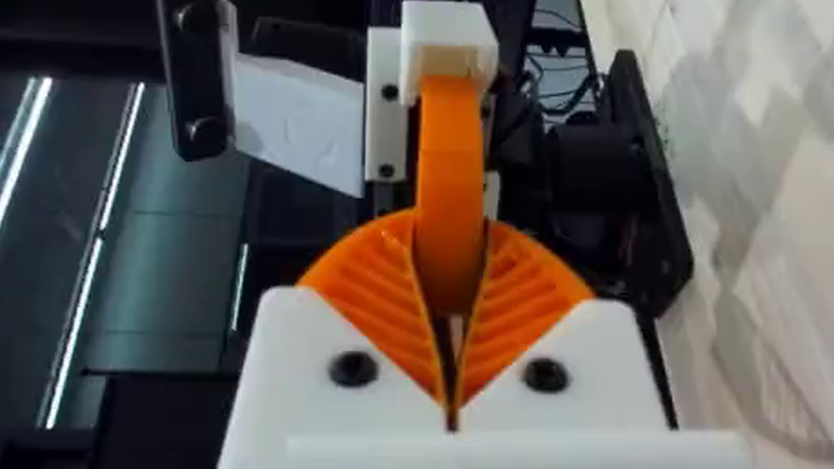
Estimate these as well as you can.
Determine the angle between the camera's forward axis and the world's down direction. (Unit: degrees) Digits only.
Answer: 87
